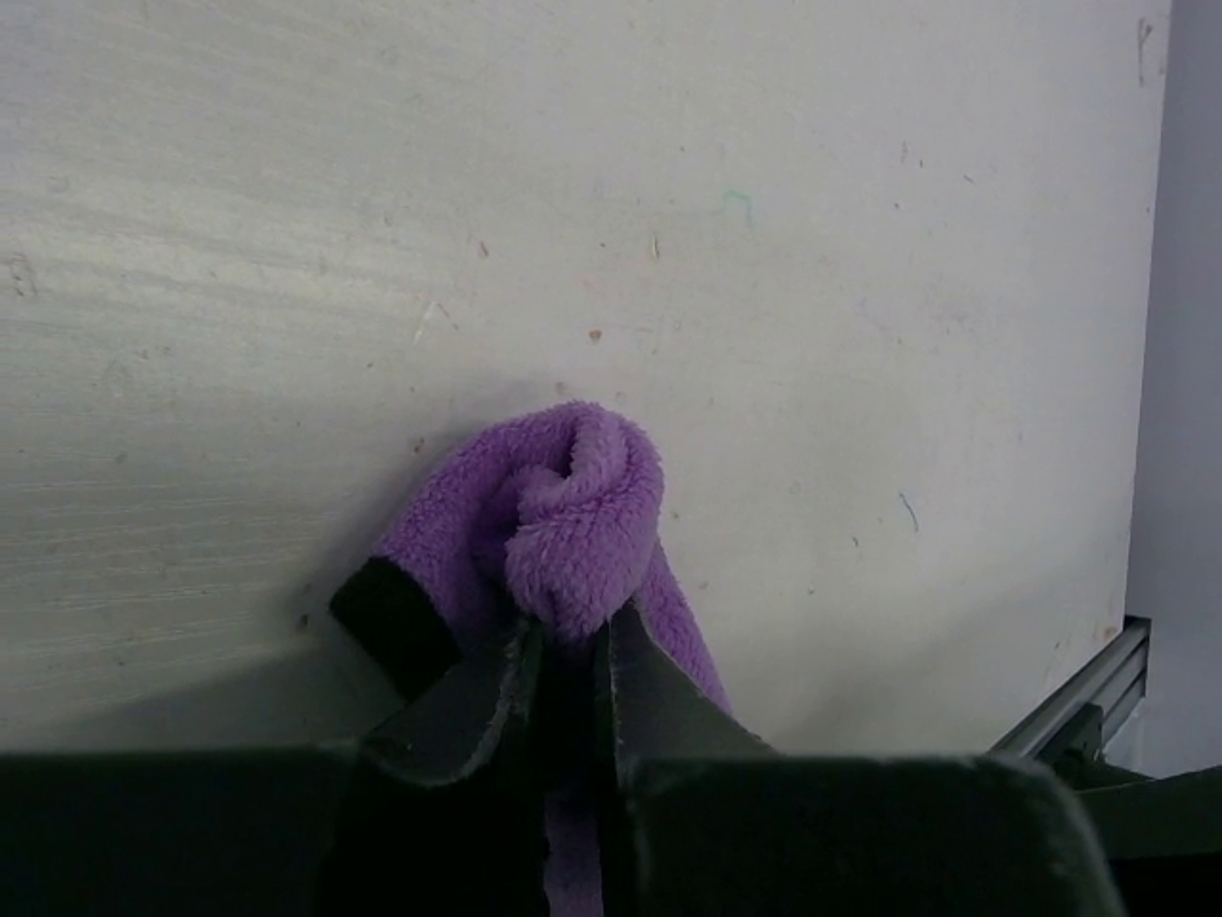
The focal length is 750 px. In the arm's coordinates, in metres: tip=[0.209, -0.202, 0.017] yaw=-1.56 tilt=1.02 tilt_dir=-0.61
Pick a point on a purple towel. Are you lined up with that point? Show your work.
Purple towel: pixel (541, 511)
Going straight down, the gripper lands at: (582, 587)
Offset right in the picture ≈ -0.024 m
Offset up in the picture ≈ 0.019 m
Picture right, in the arm's axes = (cos(yaw), sin(yaw)) = (cos(-1.56), sin(-1.56)) = (0.011, -1.000)
Picture up, in the arm's axes = (-sin(yaw), cos(yaw)) = (1.000, 0.011)
Move = offset right × picture right + offset up × picture up = -0.024 × (0.011, -1.000) + 0.019 × (1.000, 0.011) = (0.019, 0.024) m
Goal = tip + move = (0.209, -0.202) + (0.019, 0.024) = (0.228, -0.178) m
Distance to move = √(0.019² + 0.024²) = 0.031 m
Lined up (within 0.02 m)? 0.031 ≥ 0.02, so no
